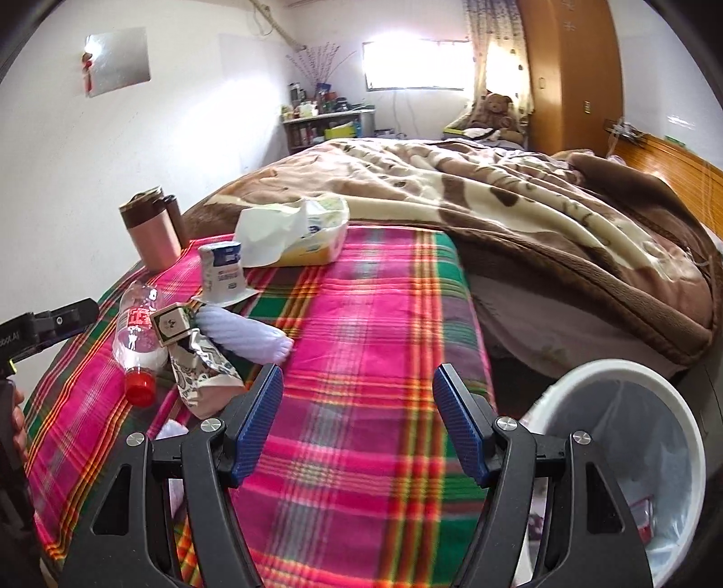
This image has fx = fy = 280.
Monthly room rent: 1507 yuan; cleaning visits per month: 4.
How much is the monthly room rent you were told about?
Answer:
The monthly room rent is 1507 yuan.
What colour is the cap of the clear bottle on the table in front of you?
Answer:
The bottle's cap is red.
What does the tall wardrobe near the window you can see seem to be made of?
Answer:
The wardrobe seems to be made of wood.
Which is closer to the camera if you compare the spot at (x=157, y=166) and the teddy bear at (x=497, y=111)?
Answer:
The spot at (x=157, y=166)
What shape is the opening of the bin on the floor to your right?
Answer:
The bin's opening is round.
